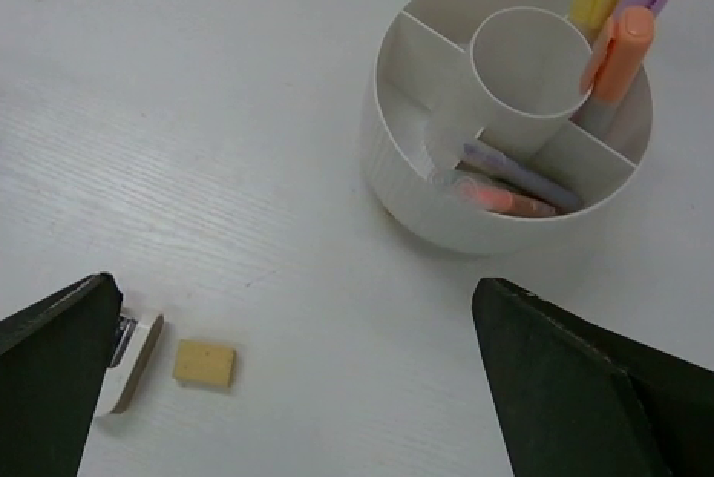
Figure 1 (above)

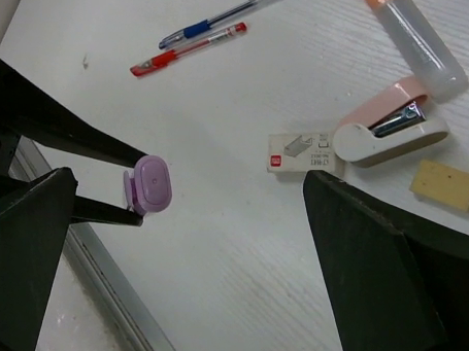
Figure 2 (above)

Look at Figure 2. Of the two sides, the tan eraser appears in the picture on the right.
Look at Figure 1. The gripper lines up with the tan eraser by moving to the left.
